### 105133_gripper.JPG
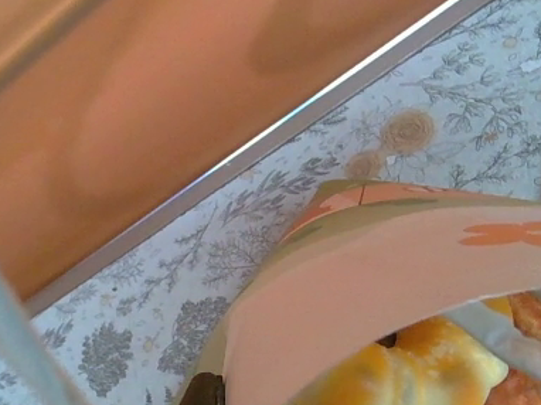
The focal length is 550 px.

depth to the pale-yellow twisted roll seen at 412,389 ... 0.174 m.
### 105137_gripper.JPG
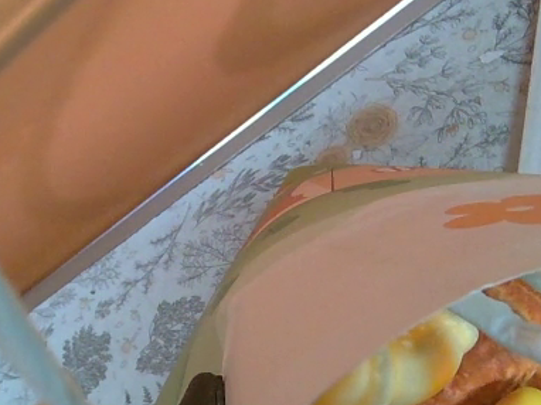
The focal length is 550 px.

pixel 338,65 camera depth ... 0.474 m.
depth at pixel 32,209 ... 0.489 m.
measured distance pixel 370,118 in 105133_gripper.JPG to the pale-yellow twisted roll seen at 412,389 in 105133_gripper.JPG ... 0.299 m.
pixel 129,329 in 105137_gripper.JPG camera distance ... 0.448 m.
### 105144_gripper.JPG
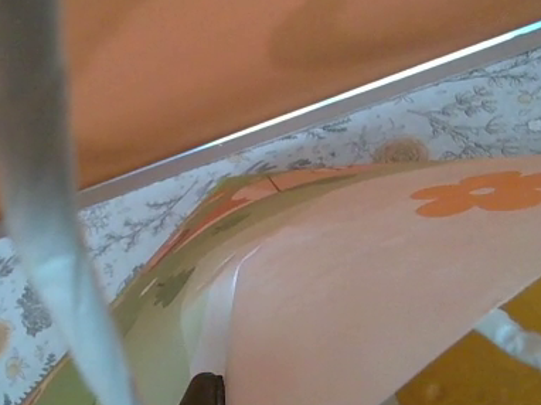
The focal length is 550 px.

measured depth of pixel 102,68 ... 0.441 m.
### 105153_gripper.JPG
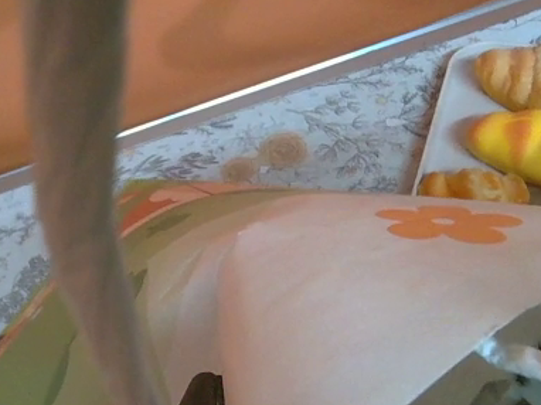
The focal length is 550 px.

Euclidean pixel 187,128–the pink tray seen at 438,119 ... 0.208 m.
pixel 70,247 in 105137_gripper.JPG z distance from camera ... 0.536 m.
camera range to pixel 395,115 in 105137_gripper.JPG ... 0.421 m.
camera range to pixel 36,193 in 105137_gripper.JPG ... 0.480 m.
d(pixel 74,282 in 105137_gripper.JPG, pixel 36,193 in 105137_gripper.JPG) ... 0.091 m.
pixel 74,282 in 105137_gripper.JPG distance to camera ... 0.504 m.
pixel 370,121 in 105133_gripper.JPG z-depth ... 0.443 m.
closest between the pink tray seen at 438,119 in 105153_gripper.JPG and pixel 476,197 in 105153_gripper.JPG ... Pixel 476,197 in 105153_gripper.JPG.
